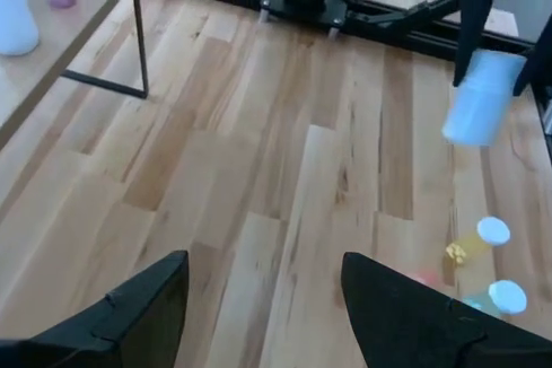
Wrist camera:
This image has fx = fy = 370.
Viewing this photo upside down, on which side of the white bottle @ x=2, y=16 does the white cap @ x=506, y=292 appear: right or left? Left
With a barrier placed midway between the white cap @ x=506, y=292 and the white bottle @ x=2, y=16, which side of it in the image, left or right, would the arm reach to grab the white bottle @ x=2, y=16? Left
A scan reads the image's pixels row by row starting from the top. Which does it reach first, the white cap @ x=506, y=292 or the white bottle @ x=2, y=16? The white bottle
